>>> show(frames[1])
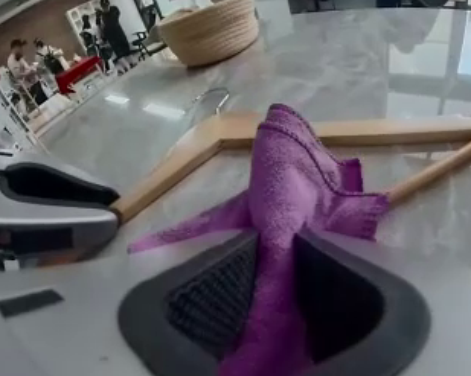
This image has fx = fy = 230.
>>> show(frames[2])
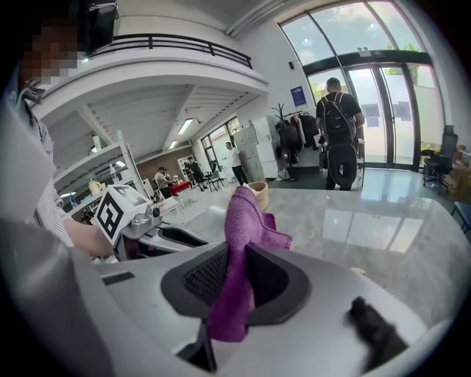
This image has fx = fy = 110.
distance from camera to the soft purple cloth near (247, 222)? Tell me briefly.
About 10.8 centimeters.

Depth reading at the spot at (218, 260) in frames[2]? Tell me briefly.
8.2 centimeters, roughly.

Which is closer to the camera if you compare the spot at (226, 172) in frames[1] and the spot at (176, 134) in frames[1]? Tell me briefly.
The spot at (226, 172) in frames[1], I think.

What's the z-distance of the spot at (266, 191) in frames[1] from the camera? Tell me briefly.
11.0 centimeters.

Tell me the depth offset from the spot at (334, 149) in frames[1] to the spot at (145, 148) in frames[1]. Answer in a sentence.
The gap is 9.2 centimeters.

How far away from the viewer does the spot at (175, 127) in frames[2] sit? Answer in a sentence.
The camera is 360.9 centimeters from the spot at (175, 127) in frames[2].

